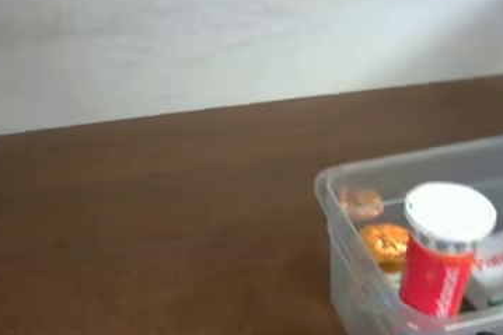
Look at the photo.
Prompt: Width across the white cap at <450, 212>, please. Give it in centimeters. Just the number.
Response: 3.5

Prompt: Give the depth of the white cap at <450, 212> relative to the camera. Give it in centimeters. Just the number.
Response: 18.3

